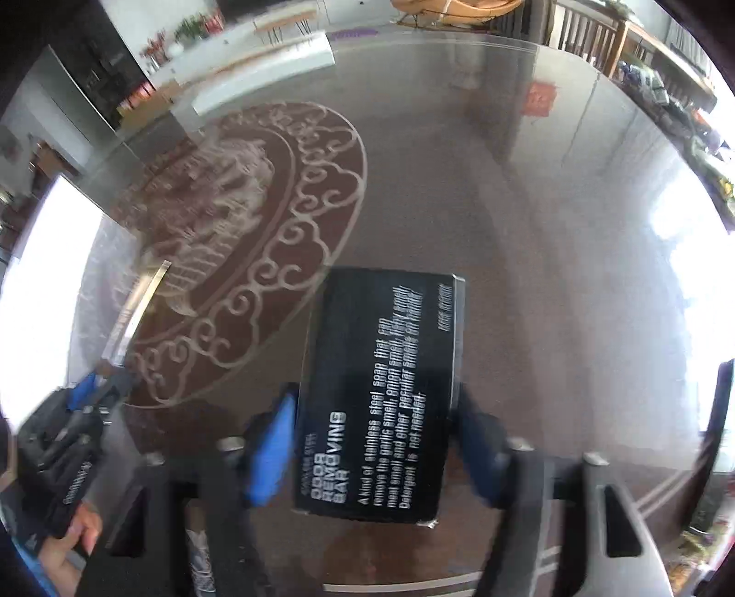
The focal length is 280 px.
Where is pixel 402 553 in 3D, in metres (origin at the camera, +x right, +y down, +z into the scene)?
(0.015, 0.120, 0.104)

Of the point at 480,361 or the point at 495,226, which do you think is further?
the point at 495,226

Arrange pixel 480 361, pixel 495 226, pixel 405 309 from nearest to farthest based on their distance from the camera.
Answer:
pixel 405 309, pixel 480 361, pixel 495 226

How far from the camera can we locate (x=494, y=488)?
0.063 m

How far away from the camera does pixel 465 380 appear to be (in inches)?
5.06

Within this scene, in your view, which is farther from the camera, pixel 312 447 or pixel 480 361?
pixel 480 361

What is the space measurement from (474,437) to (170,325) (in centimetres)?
19.2

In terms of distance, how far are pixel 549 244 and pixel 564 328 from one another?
0.053m

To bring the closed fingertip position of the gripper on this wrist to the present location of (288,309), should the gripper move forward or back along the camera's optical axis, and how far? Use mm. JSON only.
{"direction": "forward", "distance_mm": 22}

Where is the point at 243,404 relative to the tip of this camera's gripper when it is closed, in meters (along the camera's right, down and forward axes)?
(-0.071, 0.012, 0.008)

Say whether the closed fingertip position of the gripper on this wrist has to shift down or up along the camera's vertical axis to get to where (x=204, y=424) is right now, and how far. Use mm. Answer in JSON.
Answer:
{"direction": "down", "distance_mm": 28}

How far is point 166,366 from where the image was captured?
151 mm

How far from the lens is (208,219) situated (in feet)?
0.602

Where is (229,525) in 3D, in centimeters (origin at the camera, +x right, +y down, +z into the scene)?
(-3.2, 4.7, 4.4)

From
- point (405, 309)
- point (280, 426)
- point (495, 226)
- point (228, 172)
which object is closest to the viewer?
point (280, 426)

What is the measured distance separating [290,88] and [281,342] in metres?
0.297

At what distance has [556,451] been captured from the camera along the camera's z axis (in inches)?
4.33

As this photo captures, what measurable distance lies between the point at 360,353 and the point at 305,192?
0.130 m

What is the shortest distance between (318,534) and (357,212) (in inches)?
7.29

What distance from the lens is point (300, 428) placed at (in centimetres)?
9.5

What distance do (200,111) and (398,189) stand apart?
1.128 feet

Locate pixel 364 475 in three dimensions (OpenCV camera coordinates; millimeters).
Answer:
(-2, 57, 89)

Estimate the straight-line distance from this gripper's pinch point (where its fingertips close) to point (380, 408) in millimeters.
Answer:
33

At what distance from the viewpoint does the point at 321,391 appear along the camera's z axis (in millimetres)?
98

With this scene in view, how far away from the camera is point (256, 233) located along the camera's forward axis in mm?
171

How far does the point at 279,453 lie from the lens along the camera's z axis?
0.082 meters

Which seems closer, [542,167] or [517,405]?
[517,405]
